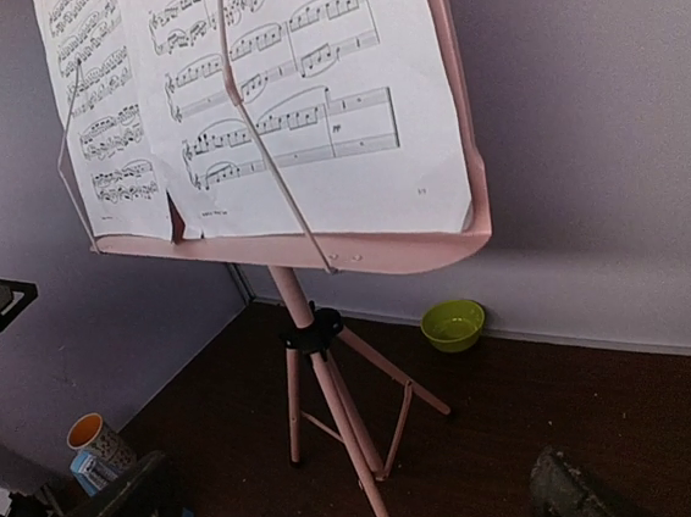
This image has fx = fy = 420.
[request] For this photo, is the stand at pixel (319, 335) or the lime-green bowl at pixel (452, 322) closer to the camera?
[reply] The stand is closer.
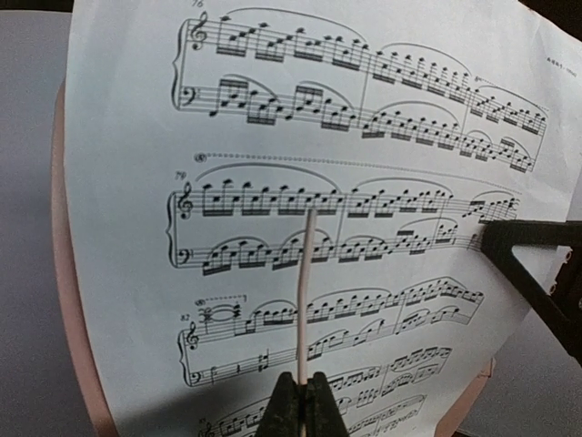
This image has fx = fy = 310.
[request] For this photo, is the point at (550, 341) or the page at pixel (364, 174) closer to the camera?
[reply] The page at pixel (364, 174) is closer.
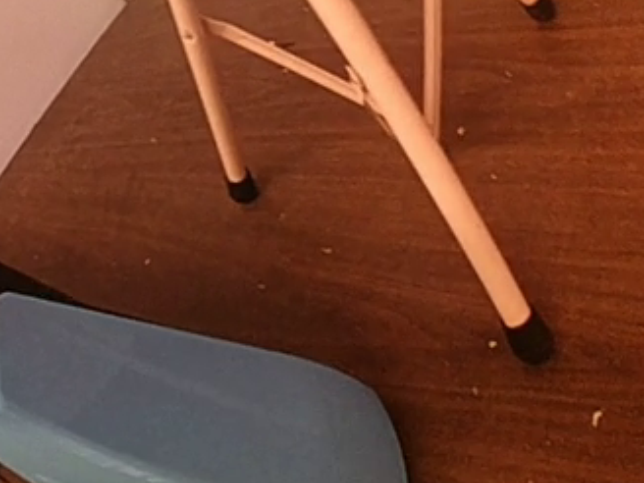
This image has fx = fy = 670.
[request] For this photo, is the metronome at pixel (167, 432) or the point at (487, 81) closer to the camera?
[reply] The metronome at pixel (167, 432) is closer.
